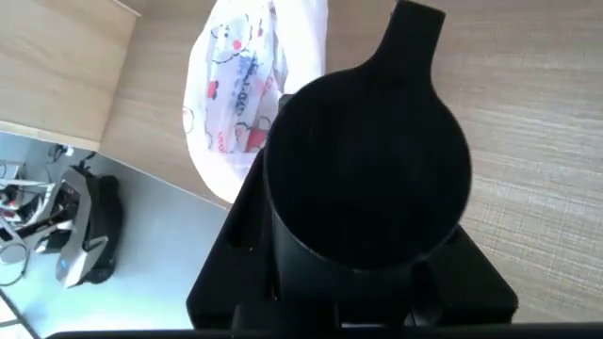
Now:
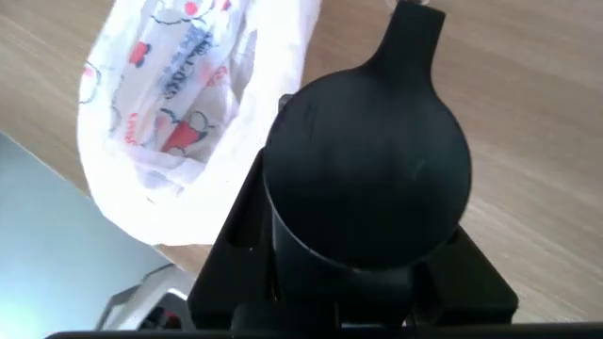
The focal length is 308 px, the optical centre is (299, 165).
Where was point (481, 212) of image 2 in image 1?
[504, 114]
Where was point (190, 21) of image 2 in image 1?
[239, 53]
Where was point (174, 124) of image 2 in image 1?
[248, 130]
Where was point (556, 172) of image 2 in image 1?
[568, 56]
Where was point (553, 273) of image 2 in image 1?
[588, 144]
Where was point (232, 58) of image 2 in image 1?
[275, 69]
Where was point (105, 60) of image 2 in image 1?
[194, 102]
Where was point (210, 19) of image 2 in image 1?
[252, 47]
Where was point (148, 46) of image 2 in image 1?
[216, 82]
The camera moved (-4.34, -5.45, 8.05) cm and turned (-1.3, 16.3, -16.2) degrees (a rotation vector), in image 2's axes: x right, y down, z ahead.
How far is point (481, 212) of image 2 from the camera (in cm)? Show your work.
In image 1: (504, 114)
Lens distortion: small
Corrected for the turn = (504, 114) rotated by (1.3, -16.3, 16.2) degrees = (402, 154)
Shift in x = 402 − 481 = -79 px
Pixels from centre = 402 − 299 = 103 px
Depth = (focal length × move right − pixels from centre × move ahead) / shift = (308 × (-4.34) − 103 × 8.05) / (-79) = (-1336.72 − 829.15) / (-79) = -2165.87 / (-79) = 27.4 cm
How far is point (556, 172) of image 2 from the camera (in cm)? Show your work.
In image 1: (568, 56)
Lens distortion: small
Corrected for the turn = (568, 56) rotated by (1.3, -16.3, 16.2) degrees = (459, 123)
Shift in x = 459 − 556 = -97 px
Pixels from centre = 459 − 299 = 160 px
Depth = (focal length × move right − pixels from centre × move ahead) / shift = (308 × (-4.34) − 160 × 8.05) / (-97) = (-1336.72 − 1288) / (-97) = -2624.72 / (-97) = 27.1 cm
